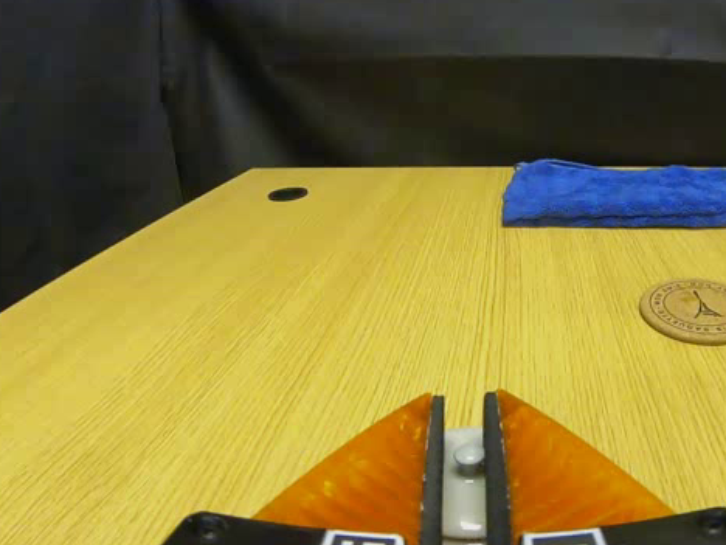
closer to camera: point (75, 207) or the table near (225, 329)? The table near (225, 329)
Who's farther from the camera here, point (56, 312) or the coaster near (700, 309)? Point (56, 312)
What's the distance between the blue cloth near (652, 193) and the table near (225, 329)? Approx. 448 mm
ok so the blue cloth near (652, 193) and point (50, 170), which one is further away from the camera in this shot Point (50, 170)
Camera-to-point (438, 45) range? Approx. 625 mm
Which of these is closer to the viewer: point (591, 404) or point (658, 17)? Point (591, 404)
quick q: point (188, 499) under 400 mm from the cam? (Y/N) Y
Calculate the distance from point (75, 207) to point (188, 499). Approx. 751 mm
